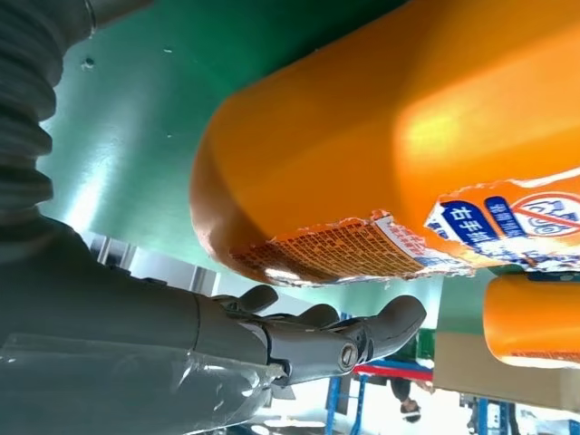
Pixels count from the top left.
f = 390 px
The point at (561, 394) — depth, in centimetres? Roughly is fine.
57

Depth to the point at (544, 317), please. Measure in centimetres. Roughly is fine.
28

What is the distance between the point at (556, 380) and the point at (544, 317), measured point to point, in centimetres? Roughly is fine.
43

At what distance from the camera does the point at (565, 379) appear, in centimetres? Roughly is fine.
58

